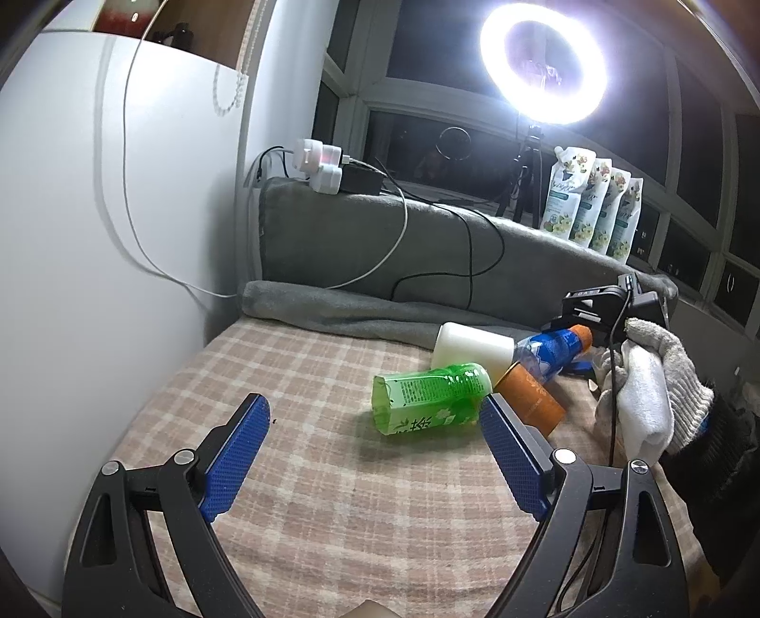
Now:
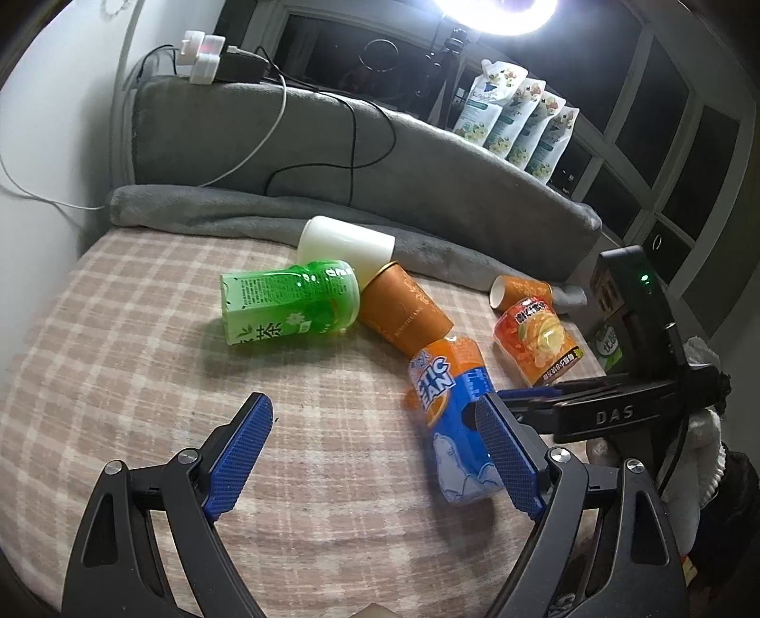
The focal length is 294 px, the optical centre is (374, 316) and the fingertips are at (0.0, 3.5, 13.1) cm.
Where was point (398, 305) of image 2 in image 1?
[523, 398]
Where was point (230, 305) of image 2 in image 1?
[393, 403]
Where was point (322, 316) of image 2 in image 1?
[464, 411]
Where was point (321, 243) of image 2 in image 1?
[455, 347]
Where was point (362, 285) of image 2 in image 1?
[494, 383]
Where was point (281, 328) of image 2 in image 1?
[431, 421]
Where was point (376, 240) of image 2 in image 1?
[500, 343]
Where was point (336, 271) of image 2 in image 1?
[473, 372]
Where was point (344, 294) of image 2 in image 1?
[481, 392]
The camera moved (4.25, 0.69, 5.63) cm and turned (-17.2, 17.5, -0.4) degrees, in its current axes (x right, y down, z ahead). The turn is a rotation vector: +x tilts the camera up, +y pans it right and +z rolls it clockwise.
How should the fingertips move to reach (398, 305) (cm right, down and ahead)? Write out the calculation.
Match in image 1: (523, 398)
Lens distortion: too large to triangulate
Estimated depth ≈ 25.6 cm
Right of the camera = (x − centre x) × depth ÷ focal length = (398 − 374) × 25.6 ÷ 294 = 2.1 cm
Down from the camera = (y − centre y) × depth ÷ focal length = (305 − 316) × 25.6 ÷ 294 = -1.0 cm
Offset = (right, down, depth) − fingertips = (2.1, -1.0, 25.6) − (0.0, 3.5, 13.1) = (2.1, -4.5, 12.5) cm
Between the fingers? no
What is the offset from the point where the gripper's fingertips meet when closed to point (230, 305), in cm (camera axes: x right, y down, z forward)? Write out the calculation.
Match in image 1: (393, 403)
Lens distortion: too large to triangulate
Estimated depth ≈ 19.0 cm
Right of the camera ≈ -10.2 cm
Down from the camera ≈ -0.8 cm
Offset = (right, down, depth) − fingertips = (-10.2, -0.8, 19.0) − (0.0, 3.5, 13.1) = (-10.2, -4.3, 5.9) cm
Between the fingers? no
